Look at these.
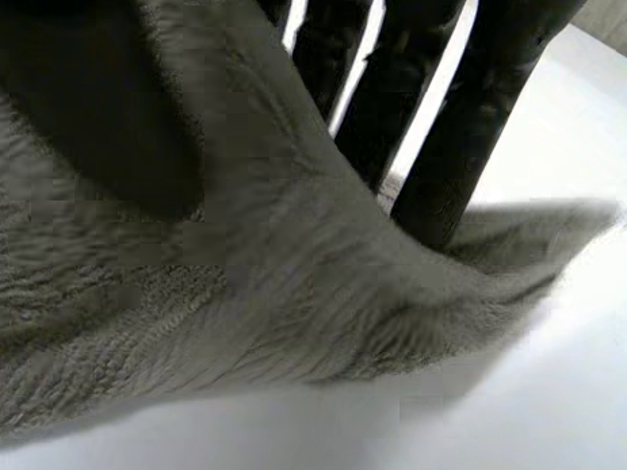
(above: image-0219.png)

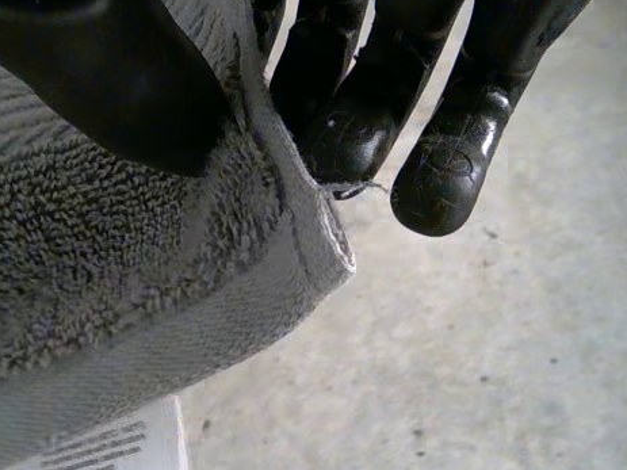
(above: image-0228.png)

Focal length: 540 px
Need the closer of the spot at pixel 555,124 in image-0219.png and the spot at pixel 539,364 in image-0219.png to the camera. spot at pixel 539,364 in image-0219.png
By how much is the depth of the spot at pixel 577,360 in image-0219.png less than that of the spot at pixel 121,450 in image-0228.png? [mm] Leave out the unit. 318
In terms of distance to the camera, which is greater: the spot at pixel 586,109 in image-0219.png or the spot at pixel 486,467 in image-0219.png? spot at pixel 586,109 in image-0219.png
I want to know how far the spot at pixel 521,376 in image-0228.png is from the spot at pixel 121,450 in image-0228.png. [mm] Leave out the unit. 524
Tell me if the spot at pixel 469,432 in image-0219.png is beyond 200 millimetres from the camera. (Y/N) N
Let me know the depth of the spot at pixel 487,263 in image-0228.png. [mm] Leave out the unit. 782
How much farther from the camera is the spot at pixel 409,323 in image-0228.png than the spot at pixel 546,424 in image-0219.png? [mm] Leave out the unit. 534
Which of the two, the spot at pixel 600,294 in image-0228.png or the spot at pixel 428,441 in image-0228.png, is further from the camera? spot at pixel 600,294 in image-0228.png
